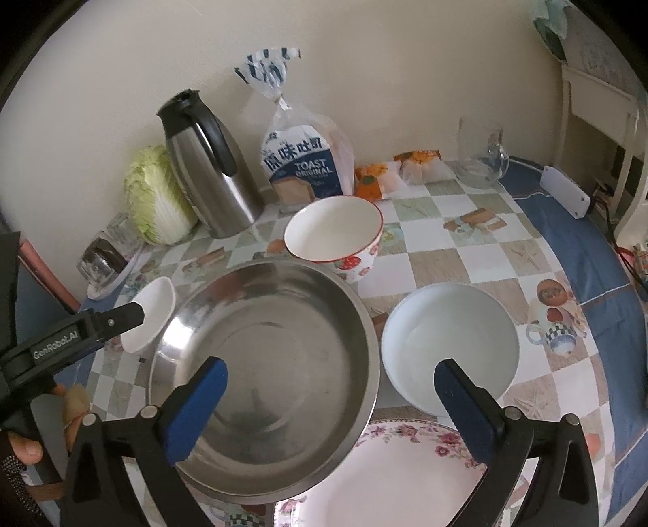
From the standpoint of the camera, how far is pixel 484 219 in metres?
0.31

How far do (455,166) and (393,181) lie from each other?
0.527 feet

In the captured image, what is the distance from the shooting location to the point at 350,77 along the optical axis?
1.097ft

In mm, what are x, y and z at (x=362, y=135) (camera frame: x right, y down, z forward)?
(68, -299, 429)

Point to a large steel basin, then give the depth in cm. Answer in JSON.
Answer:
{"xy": [267, 372], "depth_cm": 21.8}

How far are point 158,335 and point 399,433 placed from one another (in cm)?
26.8

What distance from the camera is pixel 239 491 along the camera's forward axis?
12.7cm

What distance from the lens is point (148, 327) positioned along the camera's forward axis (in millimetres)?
308

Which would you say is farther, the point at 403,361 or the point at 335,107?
the point at 335,107

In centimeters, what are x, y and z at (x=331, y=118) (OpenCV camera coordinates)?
(0.7, -32.2, 40.1)

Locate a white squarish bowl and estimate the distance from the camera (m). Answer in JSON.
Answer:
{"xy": [150, 320], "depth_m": 0.312}

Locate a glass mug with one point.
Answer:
(482, 158)

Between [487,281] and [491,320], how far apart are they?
8.9 cm

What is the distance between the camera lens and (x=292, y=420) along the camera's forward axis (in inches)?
7.27

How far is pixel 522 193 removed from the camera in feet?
1.07

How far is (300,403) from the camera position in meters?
0.19

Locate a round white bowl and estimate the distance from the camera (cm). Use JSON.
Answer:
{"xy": [449, 345], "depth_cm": 20.0}

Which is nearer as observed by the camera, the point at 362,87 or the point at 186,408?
the point at 186,408

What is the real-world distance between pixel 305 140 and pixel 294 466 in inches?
14.84

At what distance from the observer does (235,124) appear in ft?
1.32

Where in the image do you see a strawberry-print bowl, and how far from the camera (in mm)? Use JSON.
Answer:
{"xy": [334, 239], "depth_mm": 324}

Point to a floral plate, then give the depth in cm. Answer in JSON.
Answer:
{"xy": [401, 474], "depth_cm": 15.5}

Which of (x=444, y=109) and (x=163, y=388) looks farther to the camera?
(x=444, y=109)
